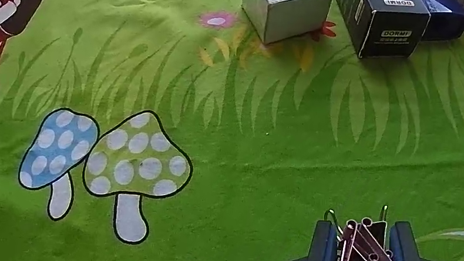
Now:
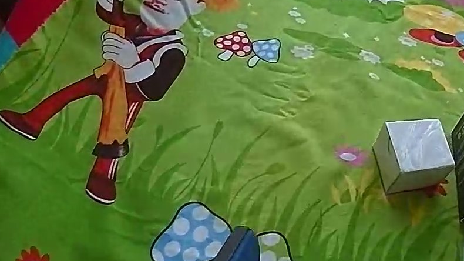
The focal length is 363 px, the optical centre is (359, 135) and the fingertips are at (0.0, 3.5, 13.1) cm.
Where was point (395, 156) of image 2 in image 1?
out of view
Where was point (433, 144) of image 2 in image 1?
out of view
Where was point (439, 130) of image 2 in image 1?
out of view
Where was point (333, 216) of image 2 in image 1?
[207, 78]
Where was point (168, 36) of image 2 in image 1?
out of view
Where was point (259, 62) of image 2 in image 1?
out of view
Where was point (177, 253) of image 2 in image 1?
[44, 168]
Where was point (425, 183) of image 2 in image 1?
[307, 25]
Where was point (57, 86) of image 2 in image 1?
out of view
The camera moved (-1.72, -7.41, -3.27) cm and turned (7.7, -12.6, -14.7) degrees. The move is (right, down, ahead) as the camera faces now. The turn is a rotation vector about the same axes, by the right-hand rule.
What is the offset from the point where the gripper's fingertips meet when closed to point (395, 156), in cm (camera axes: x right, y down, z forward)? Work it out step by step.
Match in image 1: out of view, so can't triangulate
Depth by eye ≈ 23.6 cm
Right of the camera = (x − centre x) × depth ÷ focal length = (395 − 359) × 23.6 ÷ 363 = 2.3 cm
Down from the camera = (y − centre y) × depth ÷ focal length = (156 − 135) × 23.6 ÷ 363 = 1.4 cm
Offset = (right, down, depth) − fingertips = (2.3, 1.4, 23.6) − (0.0, 3.5, 13.1) = (2.3, -2.1, 10.5) cm
Between the fingers? no
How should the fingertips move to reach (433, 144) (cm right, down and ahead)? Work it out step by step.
Match in image 1: out of view, so can't triangulate
Depth by eye ≈ 24.6 cm
Right of the camera = (x − centre x) × depth ÷ focal length = (433 − 359) × 24.6 ÷ 363 = 5.0 cm
Down from the camera = (y − centre y) × depth ÷ focal length = (144 − 135) × 24.6 ÷ 363 = 0.6 cm
Offset = (right, down, depth) − fingertips = (5.0, 0.6, 24.6) − (0.0, 3.5, 13.1) = (5.0, -2.9, 11.5) cm
Between the fingers? no
